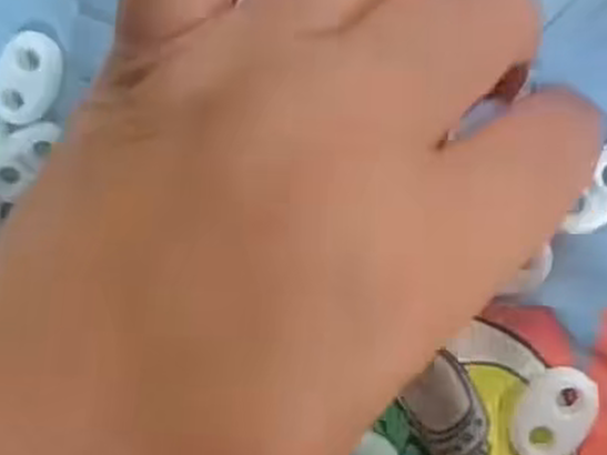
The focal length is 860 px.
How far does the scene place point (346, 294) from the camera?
120mm

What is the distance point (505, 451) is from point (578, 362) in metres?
0.025

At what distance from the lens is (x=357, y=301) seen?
0.395ft

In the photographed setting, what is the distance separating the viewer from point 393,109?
129 mm

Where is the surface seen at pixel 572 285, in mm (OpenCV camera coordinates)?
(59, 12, 192)

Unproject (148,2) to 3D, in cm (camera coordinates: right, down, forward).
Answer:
(-2.5, -3.6, 13.6)

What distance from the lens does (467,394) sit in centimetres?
19.5

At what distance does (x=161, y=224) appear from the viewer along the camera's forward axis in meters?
0.127

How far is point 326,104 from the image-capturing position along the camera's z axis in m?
0.128

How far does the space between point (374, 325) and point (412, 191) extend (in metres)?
0.021

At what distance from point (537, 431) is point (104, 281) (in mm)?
111

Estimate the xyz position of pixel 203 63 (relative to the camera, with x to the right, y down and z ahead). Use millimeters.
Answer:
(-16, -26, 132)

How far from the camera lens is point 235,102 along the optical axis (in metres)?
0.129

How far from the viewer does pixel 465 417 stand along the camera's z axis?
0.641 feet

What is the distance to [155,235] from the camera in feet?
0.415
